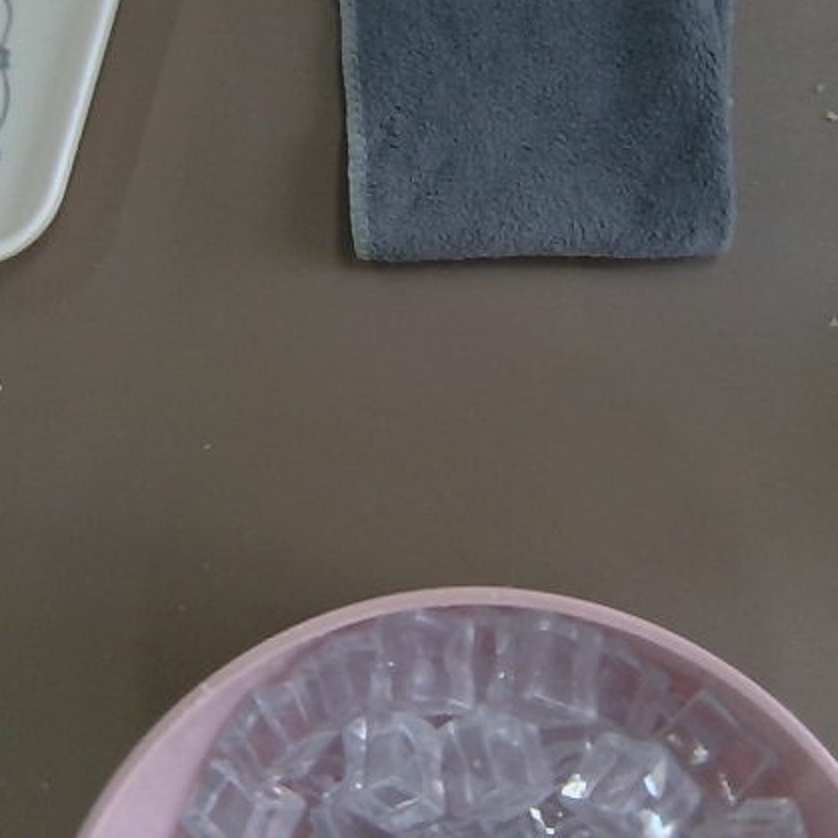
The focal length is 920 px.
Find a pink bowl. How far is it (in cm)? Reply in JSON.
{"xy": [141, 803], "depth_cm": 22.2}
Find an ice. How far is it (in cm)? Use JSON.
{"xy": [729, 759], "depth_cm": 22.6}
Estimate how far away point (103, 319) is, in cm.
31.6
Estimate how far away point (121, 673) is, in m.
0.308
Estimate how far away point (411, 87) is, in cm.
30.4
